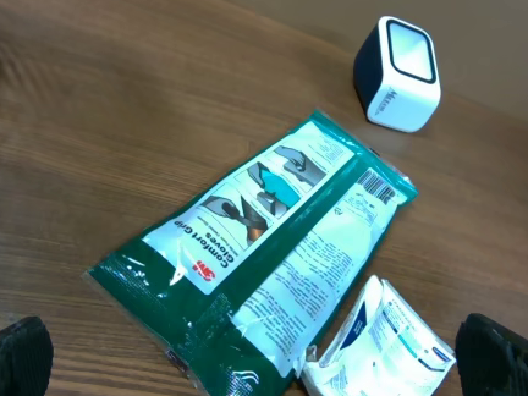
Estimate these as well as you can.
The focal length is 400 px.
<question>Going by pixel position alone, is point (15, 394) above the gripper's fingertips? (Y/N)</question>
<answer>N</answer>
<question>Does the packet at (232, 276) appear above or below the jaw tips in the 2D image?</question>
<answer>above</answer>
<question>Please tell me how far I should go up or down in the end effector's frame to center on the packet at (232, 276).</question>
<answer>down: 3.7 inches</answer>
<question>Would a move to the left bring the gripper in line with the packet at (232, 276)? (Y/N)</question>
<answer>Y</answer>
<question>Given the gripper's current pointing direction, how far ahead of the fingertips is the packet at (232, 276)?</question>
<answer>approximately 5.8 inches</answer>
